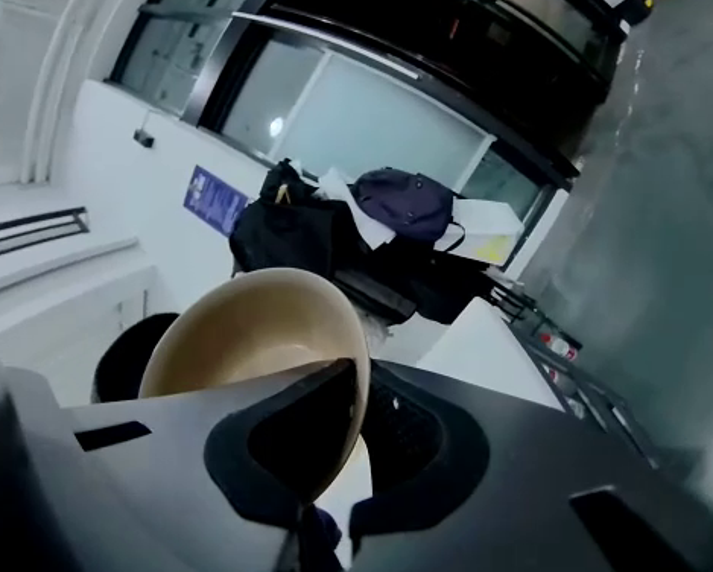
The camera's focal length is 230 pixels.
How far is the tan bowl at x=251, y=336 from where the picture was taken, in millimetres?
About 141 millimetres from the camera.
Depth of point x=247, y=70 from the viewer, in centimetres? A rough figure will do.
About 116 centimetres.
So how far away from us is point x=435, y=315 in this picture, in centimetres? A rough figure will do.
Point x=435, y=315 sits about 90 centimetres away.
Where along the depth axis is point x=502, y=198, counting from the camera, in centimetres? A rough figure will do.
Around 136 centimetres.
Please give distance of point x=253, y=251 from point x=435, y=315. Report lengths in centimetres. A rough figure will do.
approx 77 centimetres
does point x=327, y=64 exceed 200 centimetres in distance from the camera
no
